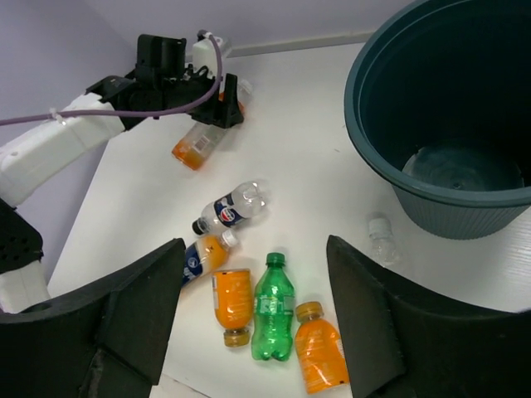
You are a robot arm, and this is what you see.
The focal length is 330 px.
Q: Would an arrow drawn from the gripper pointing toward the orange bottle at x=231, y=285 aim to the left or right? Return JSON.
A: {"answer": "left"}
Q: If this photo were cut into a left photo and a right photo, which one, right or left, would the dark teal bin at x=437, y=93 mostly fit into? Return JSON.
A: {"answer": "right"}
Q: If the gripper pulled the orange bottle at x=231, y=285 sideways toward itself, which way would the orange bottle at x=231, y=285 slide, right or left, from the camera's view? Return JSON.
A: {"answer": "right"}
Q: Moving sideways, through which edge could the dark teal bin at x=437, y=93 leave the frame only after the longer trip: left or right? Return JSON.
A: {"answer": "left"}
